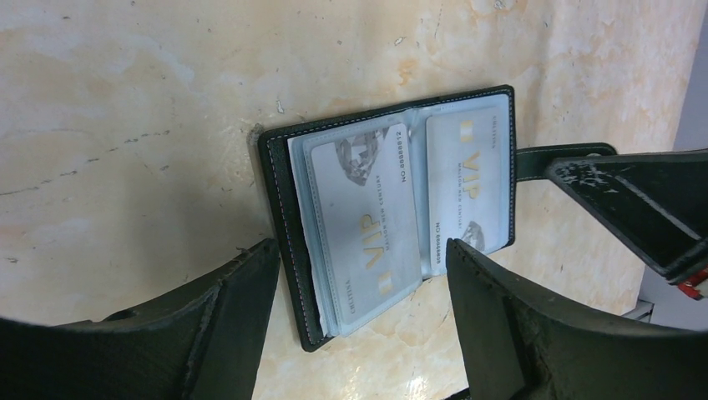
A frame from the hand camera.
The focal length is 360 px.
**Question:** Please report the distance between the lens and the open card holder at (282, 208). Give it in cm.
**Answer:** 14.3 cm

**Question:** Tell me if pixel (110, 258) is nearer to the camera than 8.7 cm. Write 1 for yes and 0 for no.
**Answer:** 0

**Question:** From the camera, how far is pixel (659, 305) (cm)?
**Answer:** 57.3 cm

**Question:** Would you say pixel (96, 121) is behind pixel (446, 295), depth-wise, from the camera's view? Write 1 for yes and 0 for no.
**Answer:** 0

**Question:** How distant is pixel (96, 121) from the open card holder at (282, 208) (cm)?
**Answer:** 6.7 cm

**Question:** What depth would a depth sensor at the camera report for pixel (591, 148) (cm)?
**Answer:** 21.5 cm

